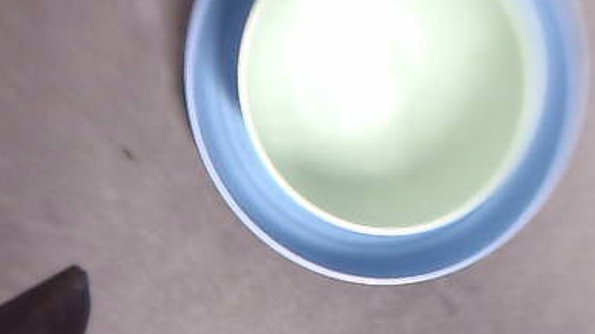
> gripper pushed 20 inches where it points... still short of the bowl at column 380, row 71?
no
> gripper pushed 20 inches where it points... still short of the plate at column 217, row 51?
no
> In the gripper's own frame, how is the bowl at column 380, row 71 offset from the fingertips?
Move the gripper 1.4 centimetres right, 3.7 centimetres down and 24.5 centimetres forward.
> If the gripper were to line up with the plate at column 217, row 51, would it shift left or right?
Left.
